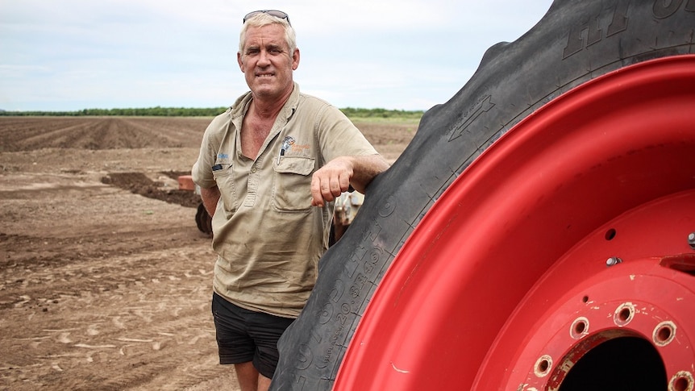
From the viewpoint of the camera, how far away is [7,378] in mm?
3957

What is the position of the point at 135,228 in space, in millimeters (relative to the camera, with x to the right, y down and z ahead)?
(-2785, 435, 8633)

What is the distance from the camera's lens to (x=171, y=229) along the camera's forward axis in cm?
864

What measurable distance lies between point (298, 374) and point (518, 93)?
2.61 ft

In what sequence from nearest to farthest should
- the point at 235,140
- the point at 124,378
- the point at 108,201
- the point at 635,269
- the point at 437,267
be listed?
the point at 635,269, the point at 437,267, the point at 235,140, the point at 124,378, the point at 108,201

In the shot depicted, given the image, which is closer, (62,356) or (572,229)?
(572,229)

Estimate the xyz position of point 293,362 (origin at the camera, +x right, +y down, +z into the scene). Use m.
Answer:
(-0.13, 0.39, 1.55)

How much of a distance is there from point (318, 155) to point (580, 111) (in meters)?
1.50

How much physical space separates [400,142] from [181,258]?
60.1 feet

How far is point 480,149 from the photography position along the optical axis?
1382mm

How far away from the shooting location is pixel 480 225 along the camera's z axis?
4.42 feet

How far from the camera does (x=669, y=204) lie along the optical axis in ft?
3.88

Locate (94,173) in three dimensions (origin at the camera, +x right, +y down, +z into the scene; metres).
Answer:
(-5.30, -0.46, 13.76)

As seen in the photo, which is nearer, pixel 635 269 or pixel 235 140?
pixel 635 269

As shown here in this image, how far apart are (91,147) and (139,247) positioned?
570 inches

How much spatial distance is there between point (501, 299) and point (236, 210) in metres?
1.52

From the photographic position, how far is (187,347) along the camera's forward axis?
4559mm

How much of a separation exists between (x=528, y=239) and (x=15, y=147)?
1997 cm

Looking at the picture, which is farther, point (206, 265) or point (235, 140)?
point (206, 265)

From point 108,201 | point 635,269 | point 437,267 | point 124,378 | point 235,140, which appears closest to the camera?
point 635,269

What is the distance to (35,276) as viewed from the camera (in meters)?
6.13

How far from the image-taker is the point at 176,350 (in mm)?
4492

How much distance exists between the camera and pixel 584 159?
1.24 metres
